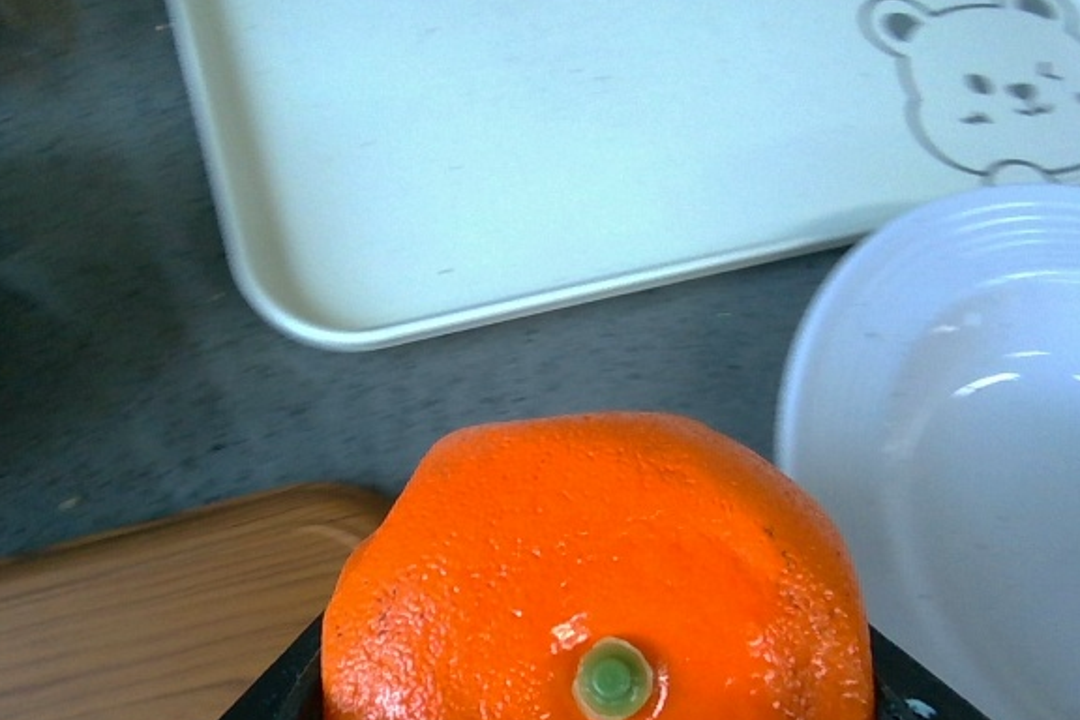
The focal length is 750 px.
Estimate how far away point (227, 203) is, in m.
0.215
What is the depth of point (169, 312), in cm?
21.3
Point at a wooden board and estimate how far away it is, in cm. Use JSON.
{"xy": [74, 664], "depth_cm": 16.7}
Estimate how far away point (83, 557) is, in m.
0.177
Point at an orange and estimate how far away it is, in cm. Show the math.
Pixel: (557, 561)
Edges: (323, 653), (869, 653)
Size in the image = 869 − 323 = 546 px
Physical size ≈ 5.6 cm
Distance = focal length × physical size ÷ size in the image = 750 × 5.6 ÷ 546 = 7.7 cm
